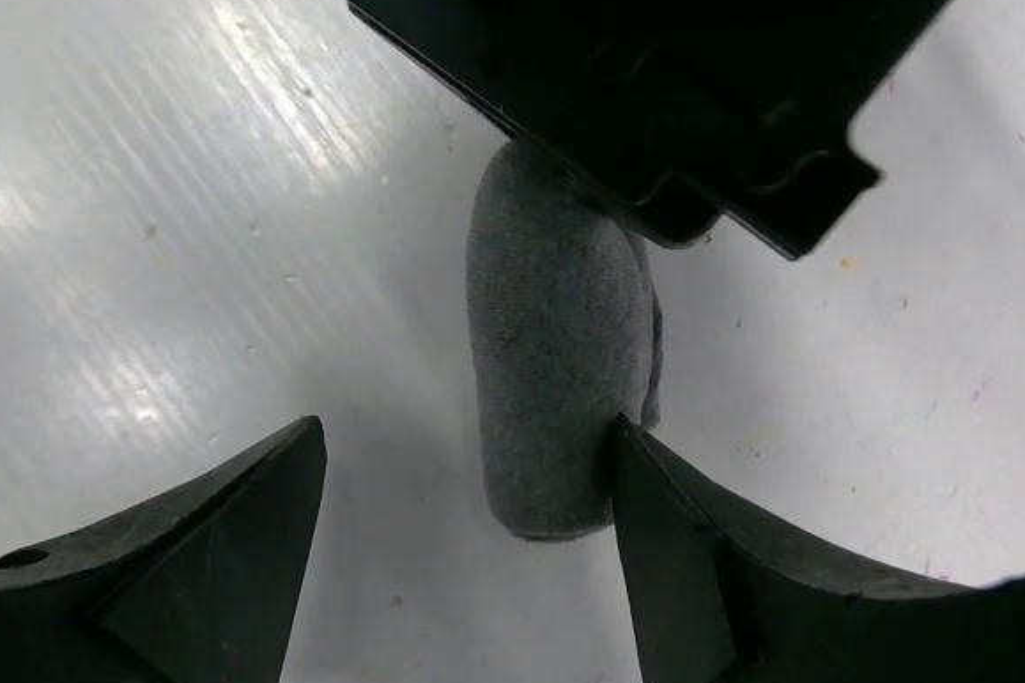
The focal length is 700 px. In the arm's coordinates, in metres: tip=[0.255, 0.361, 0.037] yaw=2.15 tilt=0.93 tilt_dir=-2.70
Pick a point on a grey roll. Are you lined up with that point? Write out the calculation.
Grey roll: at (554, 338)
Spot straight below the gripper: (450, 429)
Offset right in the image ≈ 0.016 m
Offset up in the image ≈ 0.021 m
Image right, in the arm's axes = (cos(yaw), sin(yaw)) = (cos(2.15), sin(2.15)) = (-0.547, 0.837)
Image up, in the arm's axes = (-sin(yaw), cos(yaw)) = (-0.837, -0.547)
Move = offset right · image right + offset up · image up = 0.016 · (-0.547, 0.837) + 0.021 · (-0.837, -0.547) = (-0.026, 0.002) m
Target = tip + move = (0.255, 0.361) + (-0.026, 0.002) = (0.229, 0.363) m
Distance to move = √((-0.026)² + 0.002²) = 0.026 m
Lined up (within 0.02 m)? 0.026 ≥ 0.02, so no
